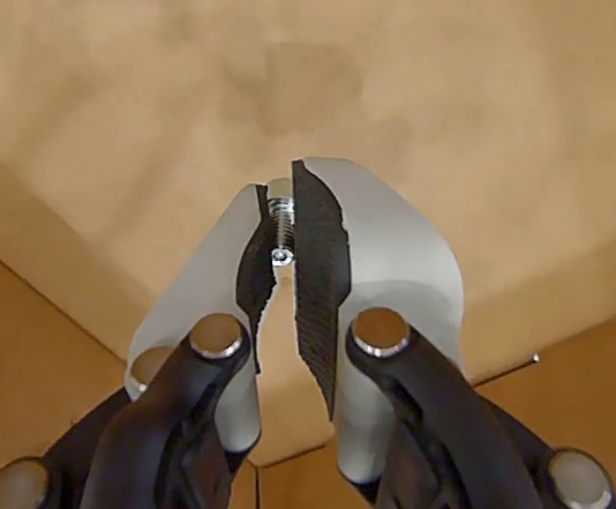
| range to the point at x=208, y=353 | 3.4 inches |
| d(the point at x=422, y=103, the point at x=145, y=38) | 2.8 inches |
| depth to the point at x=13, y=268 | 6.7 inches |
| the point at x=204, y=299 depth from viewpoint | 3.9 inches |
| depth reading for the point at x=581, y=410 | 7.8 inches |
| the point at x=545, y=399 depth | 8.1 inches |
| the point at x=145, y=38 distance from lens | 5.0 inches |
